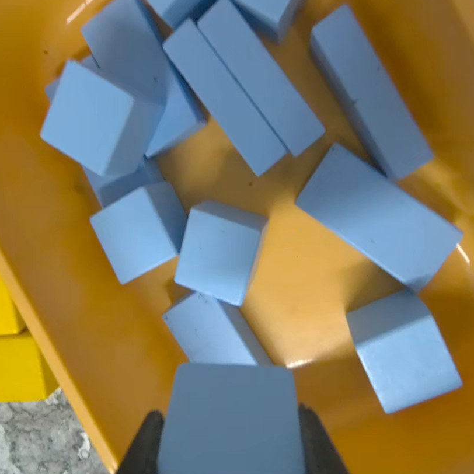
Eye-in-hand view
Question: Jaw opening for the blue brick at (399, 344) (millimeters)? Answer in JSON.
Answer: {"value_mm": 31}

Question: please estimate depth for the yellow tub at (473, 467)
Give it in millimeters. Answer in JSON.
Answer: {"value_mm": 136}

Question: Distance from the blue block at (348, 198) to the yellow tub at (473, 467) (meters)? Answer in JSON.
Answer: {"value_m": 0.098}

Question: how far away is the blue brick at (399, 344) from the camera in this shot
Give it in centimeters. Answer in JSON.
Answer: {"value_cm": 15.0}

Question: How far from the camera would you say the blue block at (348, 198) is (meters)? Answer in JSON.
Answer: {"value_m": 0.158}

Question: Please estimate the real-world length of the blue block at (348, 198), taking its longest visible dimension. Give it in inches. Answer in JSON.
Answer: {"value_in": 2.4}

